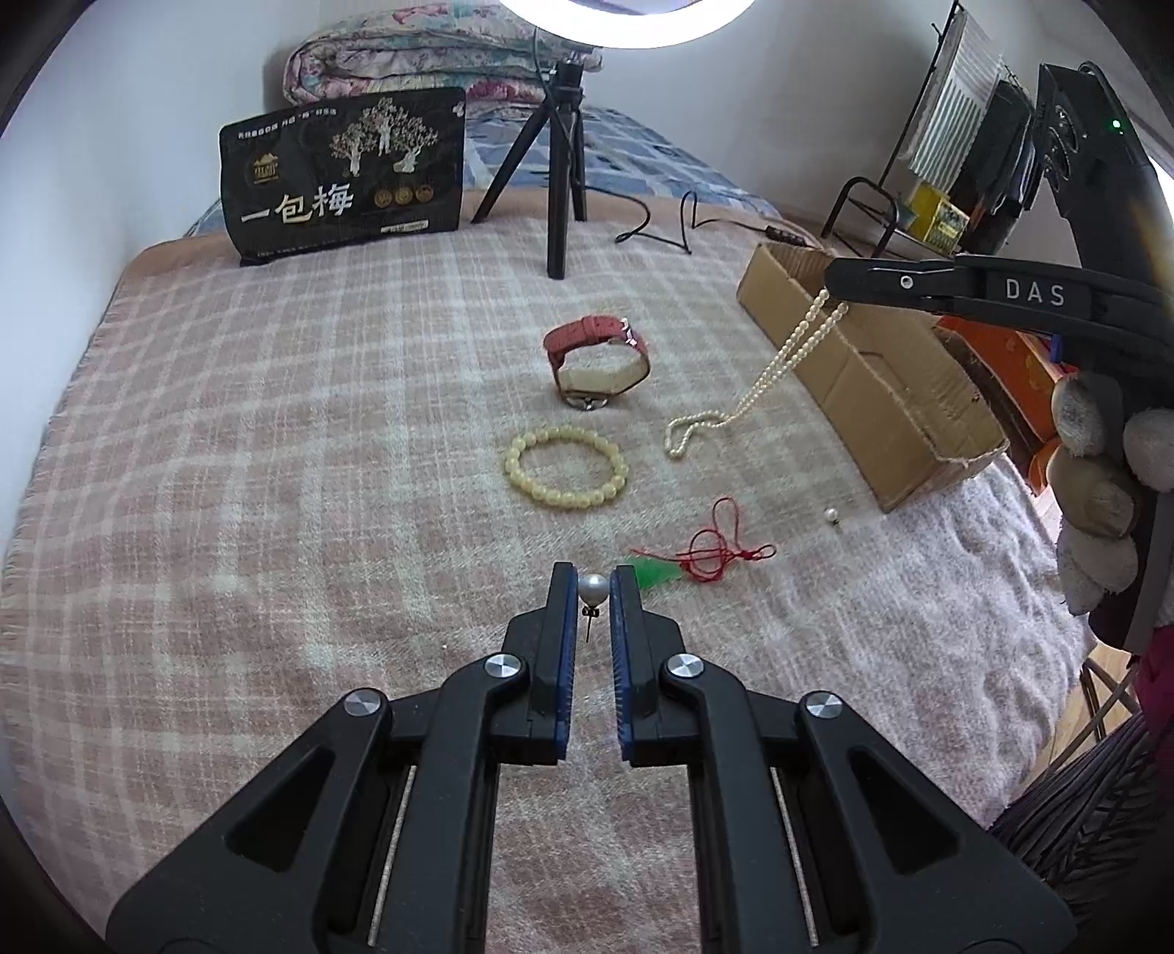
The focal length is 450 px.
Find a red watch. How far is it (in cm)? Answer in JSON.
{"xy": [585, 389], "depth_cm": 26.7}
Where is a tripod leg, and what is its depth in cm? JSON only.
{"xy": [540, 117], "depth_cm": 30.7}
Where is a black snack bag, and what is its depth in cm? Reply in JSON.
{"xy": [323, 173], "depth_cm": 28.1}
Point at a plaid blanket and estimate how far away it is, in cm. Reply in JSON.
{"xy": [271, 511], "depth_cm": 18.2}
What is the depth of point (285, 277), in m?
0.297
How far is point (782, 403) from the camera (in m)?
0.308
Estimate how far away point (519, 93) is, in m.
0.775
